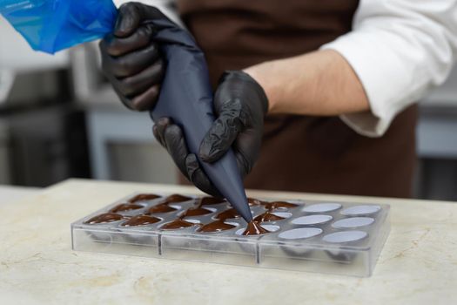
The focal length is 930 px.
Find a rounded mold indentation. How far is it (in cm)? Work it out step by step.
Position in the image: (345, 236)
Endpoints: (322, 239), (367, 234)
Size in the image = √((367 - 322)² + (239 - 234)²) = 45 px
True size ≈ 3.6 cm
Distance = focal length × true size / size in the image = 930 × 3.6 / 45 = 74.4 cm
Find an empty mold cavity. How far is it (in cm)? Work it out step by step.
Position in the image: (353, 222)
Endpoints: (332, 225), (373, 220)
Size in the image = √((373 - 332)² + (225 - 220)²) = 41 px
True size ≈ 3.5 cm
Distance = focal length × true size / size in the image = 930 × 3.5 / 41 = 79.4 cm
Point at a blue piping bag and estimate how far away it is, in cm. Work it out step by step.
Position in the image: (193, 106)
Endpoints: (158, 16), (245, 220)
Size in the image = √((245 - 158)² + (220 - 16)²) = 222 px
True size ≈ 20.4 cm
Distance = focal length × true size / size in the image = 930 × 20.4 / 222 = 85.5 cm
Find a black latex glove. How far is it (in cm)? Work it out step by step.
Position in the image: (223, 132)
Endpoints: (180, 170), (263, 90)
Size in the image = √((263 - 180)² + (170 - 90)²) = 115 px
True size ≈ 10.3 cm
Distance = focal length × true size / size in the image = 930 × 10.3 / 115 = 83.3 cm
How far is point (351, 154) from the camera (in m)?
1.133
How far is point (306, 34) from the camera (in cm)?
111.1
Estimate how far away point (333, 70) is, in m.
0.980
